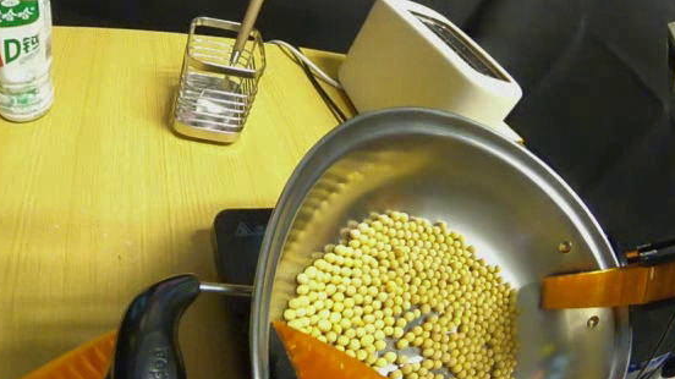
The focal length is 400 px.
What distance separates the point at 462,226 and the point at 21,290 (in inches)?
13.01

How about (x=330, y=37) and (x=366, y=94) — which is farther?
(x=330, y=37)

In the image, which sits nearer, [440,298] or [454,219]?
[440,298]

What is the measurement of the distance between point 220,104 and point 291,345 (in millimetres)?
288

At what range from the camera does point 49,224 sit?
9.46 inches

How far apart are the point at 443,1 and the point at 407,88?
54.2 cm

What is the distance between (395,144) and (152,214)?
20.1cm

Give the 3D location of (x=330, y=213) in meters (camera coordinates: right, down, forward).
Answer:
(-0.004, 0.016, 0.231)

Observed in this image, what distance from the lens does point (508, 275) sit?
11.97 inches

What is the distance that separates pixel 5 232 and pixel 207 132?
0.22m

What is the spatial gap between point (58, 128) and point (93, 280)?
184 mm

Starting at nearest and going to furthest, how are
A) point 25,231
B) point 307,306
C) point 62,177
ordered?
point 307,306, point 25,231, point 62,177

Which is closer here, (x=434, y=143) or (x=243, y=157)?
(x=434, y=143)

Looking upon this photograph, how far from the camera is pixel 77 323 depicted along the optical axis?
208 millimetres

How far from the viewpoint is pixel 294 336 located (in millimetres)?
134

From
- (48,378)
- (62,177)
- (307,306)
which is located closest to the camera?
(48,378)

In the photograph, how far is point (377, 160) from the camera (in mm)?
240

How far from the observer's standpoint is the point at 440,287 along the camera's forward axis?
0.845 feet

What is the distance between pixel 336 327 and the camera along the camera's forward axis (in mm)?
201

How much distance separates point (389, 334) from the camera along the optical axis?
0.705 feet

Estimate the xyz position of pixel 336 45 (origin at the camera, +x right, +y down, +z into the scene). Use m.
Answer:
(0.014, -0.335, 0.775)

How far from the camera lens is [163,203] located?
30.5 cm

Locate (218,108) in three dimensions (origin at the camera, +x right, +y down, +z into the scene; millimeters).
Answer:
(-111, -88, 352)
